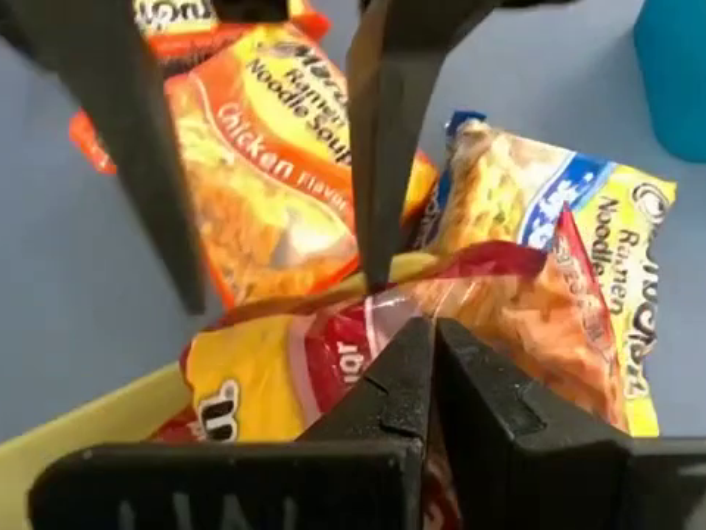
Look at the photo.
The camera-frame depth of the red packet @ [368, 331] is 11.2 cm.
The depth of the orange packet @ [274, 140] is 20.2 cm.
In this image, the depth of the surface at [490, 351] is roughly 8.5 cm.
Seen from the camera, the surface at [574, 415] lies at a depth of 6.2 cm.
